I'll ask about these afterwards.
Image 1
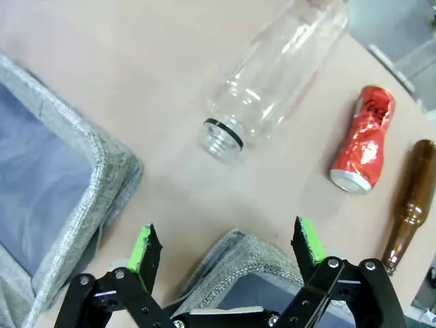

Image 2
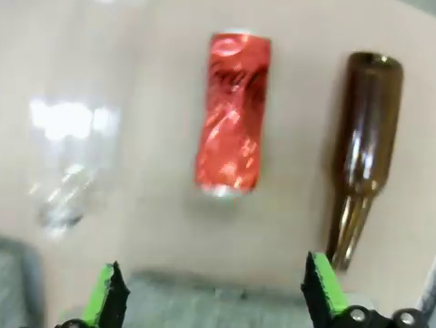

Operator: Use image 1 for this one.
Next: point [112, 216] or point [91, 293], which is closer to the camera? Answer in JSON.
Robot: {"answer": "point [91, 293]"}
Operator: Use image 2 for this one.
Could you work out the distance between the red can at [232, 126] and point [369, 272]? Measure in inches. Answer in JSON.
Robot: {"answer_in": 7.6}
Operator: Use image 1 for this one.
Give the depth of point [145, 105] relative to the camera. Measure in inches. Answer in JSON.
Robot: {"answer_in": 9.7}
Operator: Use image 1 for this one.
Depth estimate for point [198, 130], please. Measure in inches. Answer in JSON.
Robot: {"answer_in": 9.6}
